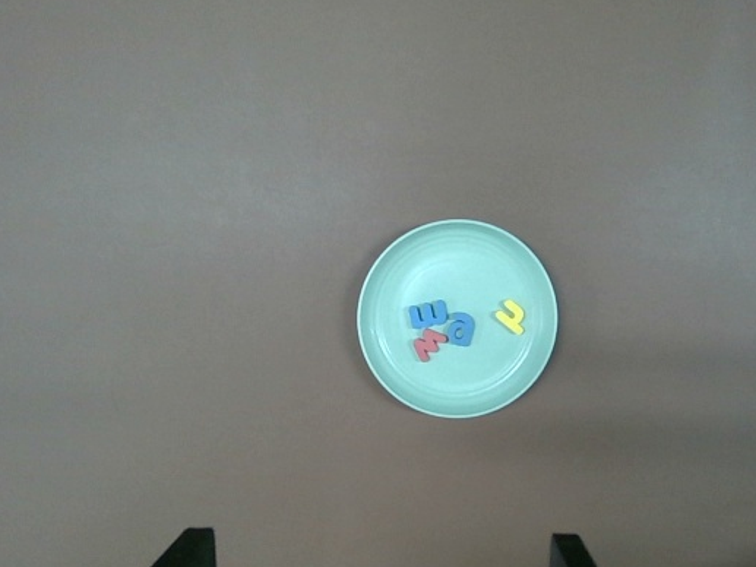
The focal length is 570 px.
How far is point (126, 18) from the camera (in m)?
0.547
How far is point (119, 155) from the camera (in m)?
0.567
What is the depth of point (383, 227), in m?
0.577
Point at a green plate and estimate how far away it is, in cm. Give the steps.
Position in the image: (465, 263)
Edges: (357, 318), (556, 318)
Size in pixels = 556 - 357 = 199 px
Actual size ≈ 19.9 cm
Distance from the camera = focal length × actual size / size in pixels = 570 × 19.9 / 199 = 57.0 cm
